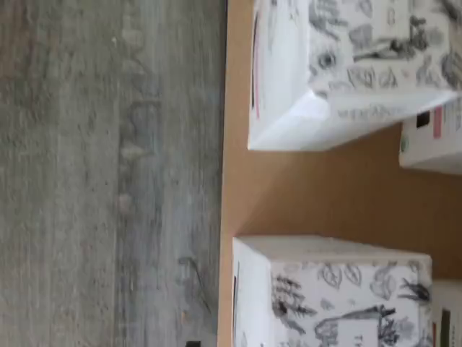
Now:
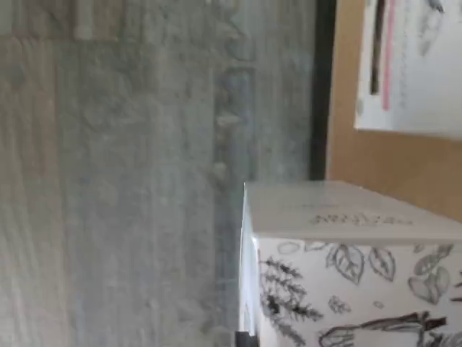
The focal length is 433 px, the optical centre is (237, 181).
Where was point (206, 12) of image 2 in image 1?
[112, 50]
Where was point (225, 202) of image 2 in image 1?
[128, 236]
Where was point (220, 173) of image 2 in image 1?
[124, 205]
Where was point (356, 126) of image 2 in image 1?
[248, 147]
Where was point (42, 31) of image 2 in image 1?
out of view
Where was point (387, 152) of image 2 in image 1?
[280, 174]
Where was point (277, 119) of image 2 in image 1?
[184, 152]
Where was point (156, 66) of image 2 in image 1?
[60, 98]
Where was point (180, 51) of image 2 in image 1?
[86, 84]
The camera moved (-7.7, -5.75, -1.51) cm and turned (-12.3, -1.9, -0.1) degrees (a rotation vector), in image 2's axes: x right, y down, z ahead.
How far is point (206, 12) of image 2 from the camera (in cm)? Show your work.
Match in image 1: (112, 50)
Lens distortion: small
Corrected for the turn = (112, 50) rotated by (12.3, 1.9, 0.1) degrees = (117, -59)
Disparity in x = 117 − 206 = -89 px
Pixels from centre = 117 − 237 = -120 px
Depth = (focal length × move right − pixels from centre × move ahead) / disparity = (433 × (-7.7) − (-120) × (-1.51)) / (-89) = (-3334.1 − 181.2) / (-89) = -3515.3 / (-89) = 39.5 cm
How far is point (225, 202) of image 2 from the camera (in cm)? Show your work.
Match in image 1: (128, 236)
Lens distortion: small
Corrected for the turn = (128, 236) rotated by (12.3, 1.9, 0.1) degrees = (144, 142)
Disparity in x = 144 − 225 = -81 px
Pixels from centre = 144 − 237 = -93 px
Depth = (focal length × move right − pixels from centre × move ahead) / disparity = (433 × (-7.7) − (-93) × (-1.51)) / (-81) = (-3334.1 − 140.43) / (-81) = -3474.53 / (-81) = 42.9 cm
